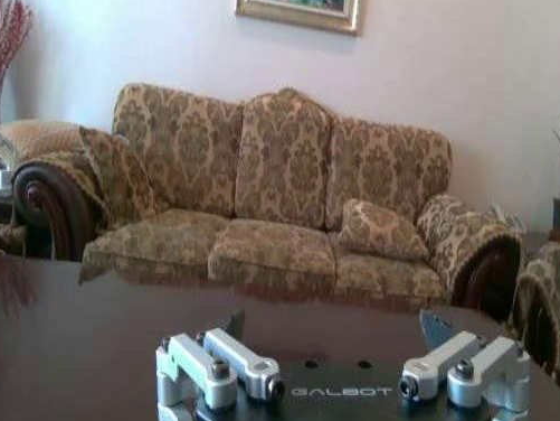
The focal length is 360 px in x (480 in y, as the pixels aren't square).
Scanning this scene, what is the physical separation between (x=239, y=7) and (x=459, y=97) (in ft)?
4.982

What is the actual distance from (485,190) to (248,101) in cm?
167.1

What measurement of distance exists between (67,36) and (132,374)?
2.215 m

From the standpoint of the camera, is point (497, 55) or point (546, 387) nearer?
point (546, 387)

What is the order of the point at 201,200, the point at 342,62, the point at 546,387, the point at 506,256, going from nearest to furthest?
the point at 546,387
the point at 506,256
the point at 201,200
the point at 342,62

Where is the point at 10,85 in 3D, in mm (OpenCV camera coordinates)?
(-1726, -604, 2465)

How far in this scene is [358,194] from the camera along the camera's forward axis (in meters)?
2.102

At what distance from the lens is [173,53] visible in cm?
239.1

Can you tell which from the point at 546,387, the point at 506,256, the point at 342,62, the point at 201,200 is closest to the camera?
the point at 546,387

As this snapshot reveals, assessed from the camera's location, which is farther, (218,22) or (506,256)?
(218,22)

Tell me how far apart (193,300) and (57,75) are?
1.977 metres

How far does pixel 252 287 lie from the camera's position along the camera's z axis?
1220mm

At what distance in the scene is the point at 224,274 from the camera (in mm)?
1553

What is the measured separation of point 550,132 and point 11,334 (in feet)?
9.624

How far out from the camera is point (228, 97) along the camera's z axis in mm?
2404

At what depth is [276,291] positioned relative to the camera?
47.46 inches

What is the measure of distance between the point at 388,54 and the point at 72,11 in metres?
2.036

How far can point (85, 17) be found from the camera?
2386 mm

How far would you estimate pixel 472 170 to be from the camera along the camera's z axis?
2388mm

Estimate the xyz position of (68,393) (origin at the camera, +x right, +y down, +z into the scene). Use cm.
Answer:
(-39.6, 25.8, 72.2)

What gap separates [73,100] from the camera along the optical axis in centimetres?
245.7

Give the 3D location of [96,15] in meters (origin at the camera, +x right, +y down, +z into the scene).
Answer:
(-1.160, -0.932, 2.382)
